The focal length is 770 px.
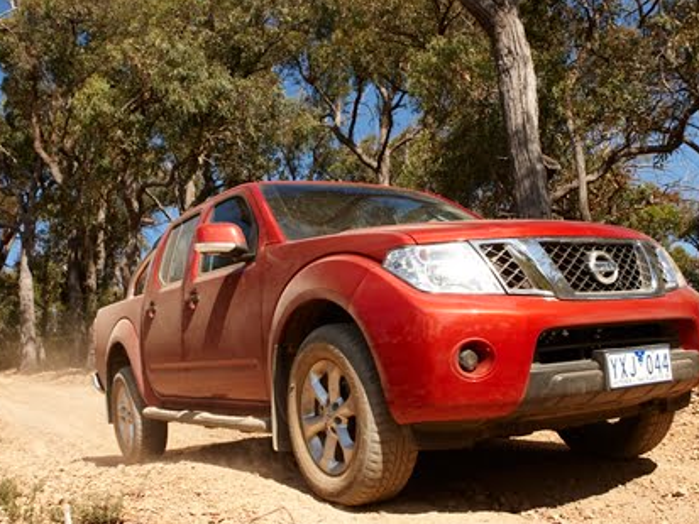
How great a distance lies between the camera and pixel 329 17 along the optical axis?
22629mm

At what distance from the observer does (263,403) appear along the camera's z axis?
4065 mm

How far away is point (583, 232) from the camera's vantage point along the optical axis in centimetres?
348

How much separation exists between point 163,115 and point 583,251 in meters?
18.4

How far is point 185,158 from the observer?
2153 centimetres

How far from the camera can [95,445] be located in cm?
823

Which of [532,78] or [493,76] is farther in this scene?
[493,76]

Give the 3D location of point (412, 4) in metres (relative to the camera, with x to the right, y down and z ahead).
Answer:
(1.66, -6.85, 20.13)

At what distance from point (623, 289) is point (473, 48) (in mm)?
14104

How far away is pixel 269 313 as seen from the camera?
12.8 ft

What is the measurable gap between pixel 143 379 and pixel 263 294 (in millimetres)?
1859

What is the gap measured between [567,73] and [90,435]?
10.0 metres

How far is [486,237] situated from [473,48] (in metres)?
14.3

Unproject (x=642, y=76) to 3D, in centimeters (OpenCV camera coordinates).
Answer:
(476, -301, 1225)

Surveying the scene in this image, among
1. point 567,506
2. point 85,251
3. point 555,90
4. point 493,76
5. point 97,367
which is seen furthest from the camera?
point 85,251

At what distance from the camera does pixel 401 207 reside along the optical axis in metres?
4.64

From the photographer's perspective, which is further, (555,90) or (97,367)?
(555,90)

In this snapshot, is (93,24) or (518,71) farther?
(93,24)

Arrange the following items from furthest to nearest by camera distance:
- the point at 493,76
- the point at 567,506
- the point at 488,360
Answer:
the point at 493,76
the point at 567,506
the point at 488,360

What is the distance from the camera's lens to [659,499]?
3.78 metres

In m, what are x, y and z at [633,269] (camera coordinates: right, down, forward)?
(1.36, 0.04, 3.62)

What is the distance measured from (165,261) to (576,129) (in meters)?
9.98

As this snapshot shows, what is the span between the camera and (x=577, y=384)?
3121mm
